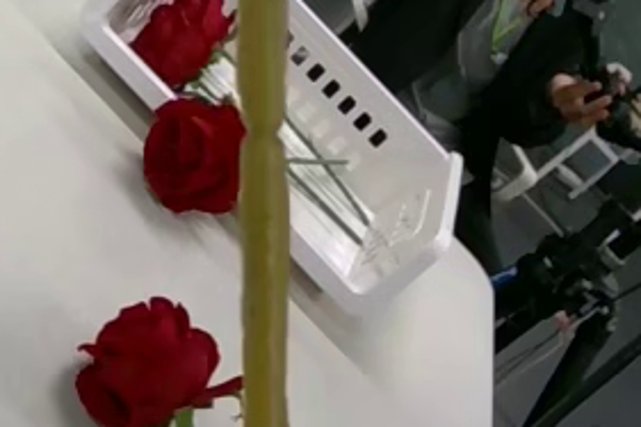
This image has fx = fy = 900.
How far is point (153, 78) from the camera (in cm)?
76.7
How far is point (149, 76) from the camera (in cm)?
76.5
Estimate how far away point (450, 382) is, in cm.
86.5
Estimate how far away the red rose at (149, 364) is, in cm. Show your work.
Real size ≈ 7.9 cm
Edges: (81, 396), (210, 337)
Apparent size = √((210 - 81)² + (396 - 337)²) = 142 px
Distance from the camera = focal length × real size / apparent size = 900 × 7.9 / 142 = 50.1 cm
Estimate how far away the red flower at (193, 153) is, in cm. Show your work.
Real size ≈ 8.9 cm
Edges: (187, 212), (199, 100)
Apparent size = √((199 - 187)² + (212 - 100)²) = 113 px
Distance from the camera = focal length × real size / apparent size = 900 × 8.9 / 113 = 70.9 cm
